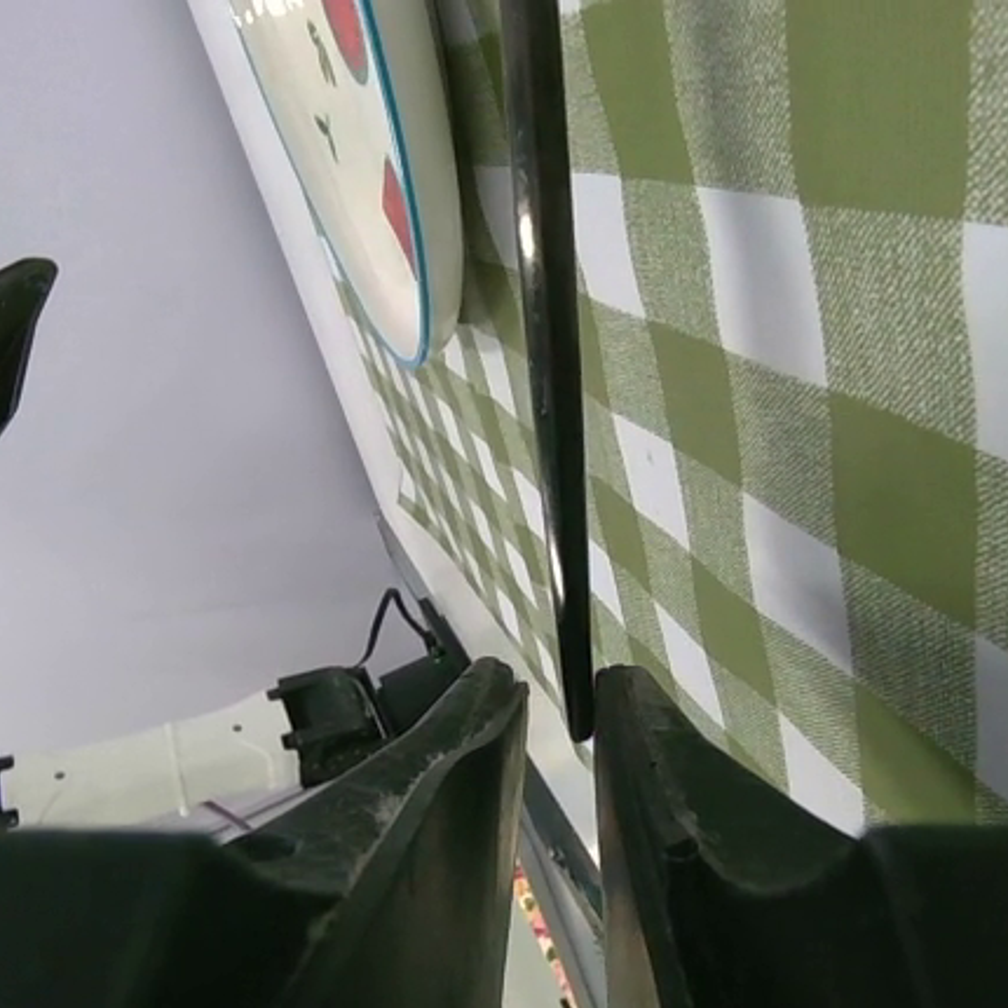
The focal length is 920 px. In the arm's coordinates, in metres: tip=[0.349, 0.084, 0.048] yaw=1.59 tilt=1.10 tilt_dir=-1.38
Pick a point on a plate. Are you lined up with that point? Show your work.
Plate: at (348, 69)
Spot straight below the gripper: (750, 581)
Error right in the picture ≈ -0.196 m
Error up in the picture ≈ -0.011 m (measured in the arm's xy plane; from this camera angle, the point appears above the landing spot)
Picture right, in the arm's axes = (cos(yaw), sin(yaw)) = (cos(1.59), sin(1.59)) = (-0.019, 1.000)
Picture up, in the arm's axes = (-sin(yaw), cos(yaw)) = (-1.000, -0.019)
Move = error right × picture right + error up × picture up = -0.196 × (-0.019, 1.000) + (-0.011) × (-1.000, -0.019) = (0.015, -0.196) m
New position = tip + move = (0.349, 0.084) + (0.015, -0.196) = (0.364, -0.112) m
Distance to move = √(0.015² + (-0.196)²) = 0.197 m
Lined up (within 0.02 m)? 0.197 ≥ 0.02, so no
